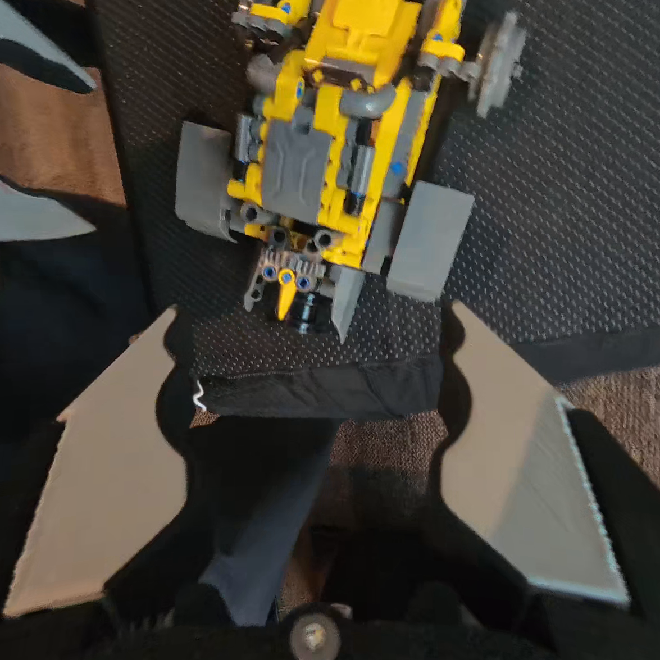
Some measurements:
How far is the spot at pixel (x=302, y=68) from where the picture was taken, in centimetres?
about 19.6 cm

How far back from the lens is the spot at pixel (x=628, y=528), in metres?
about 0.069 m

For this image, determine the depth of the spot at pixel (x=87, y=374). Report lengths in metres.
about 0.328 m

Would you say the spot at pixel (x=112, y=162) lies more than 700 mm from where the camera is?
yes

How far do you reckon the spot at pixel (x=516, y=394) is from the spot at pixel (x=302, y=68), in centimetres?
about 16.6 cm

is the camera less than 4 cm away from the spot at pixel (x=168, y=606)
no

